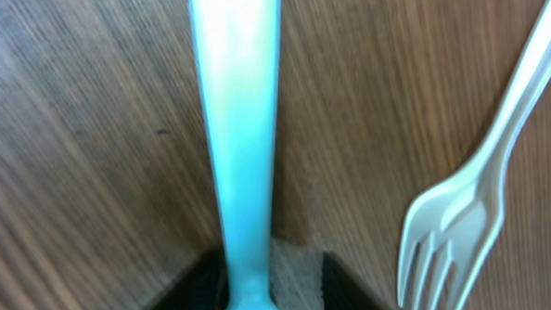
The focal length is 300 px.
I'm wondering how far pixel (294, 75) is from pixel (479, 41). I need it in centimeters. 6.8
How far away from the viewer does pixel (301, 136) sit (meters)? 0.095
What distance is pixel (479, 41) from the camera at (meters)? 0.105
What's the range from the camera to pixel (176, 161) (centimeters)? 8.7
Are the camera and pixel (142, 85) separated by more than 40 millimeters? yep
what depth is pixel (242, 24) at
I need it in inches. 3.0
